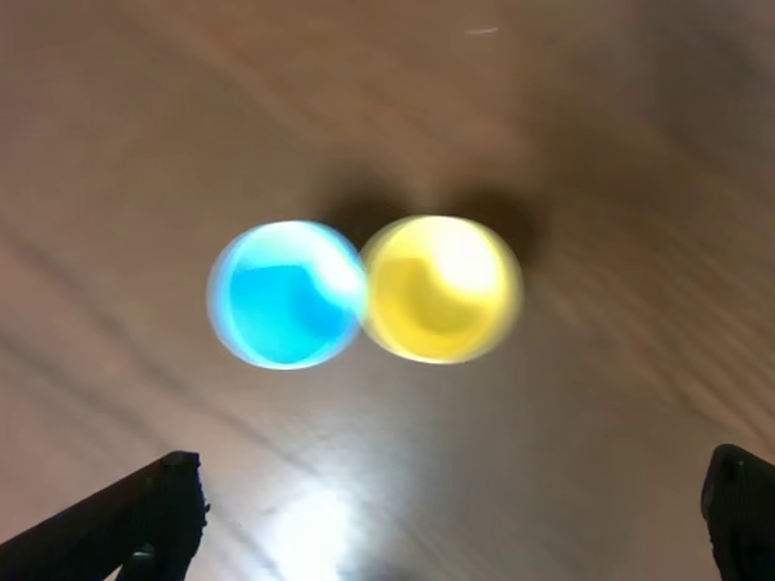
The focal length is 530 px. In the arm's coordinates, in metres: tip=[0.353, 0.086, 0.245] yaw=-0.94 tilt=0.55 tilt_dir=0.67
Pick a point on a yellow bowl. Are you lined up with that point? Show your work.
Yellow bowl: at (444, 275)
Where the gripper would land: (451, 377)
Error right in the picture: about -0.005 m
Error up in the picture: about 0.068 m
Picture right, in the arm's axes = (cos(yaw), sin(yaw)) = (cos(-0.94), sin(-0.94)) = (0.590, -0.808)
Picture up, in the arm's axes = (-sin(yaw), cos(yaw)) = (0.808, 0.590)
Move = error right * picture right + error up * picture up = -0.005 * (0.590, -0.808) + 0.068 * (0.808, 0.590) = (0.052, 0.044) m
Target = tip + move = (0.353, 0.086) + (0.052, 0.044) = (0.405, 0.130) m
Length of the move = sqrt(0.052^2 + 0.044^2) = 0.068 m
Lined up (within 0.02 m)? 0.068 >= 0.02, so no
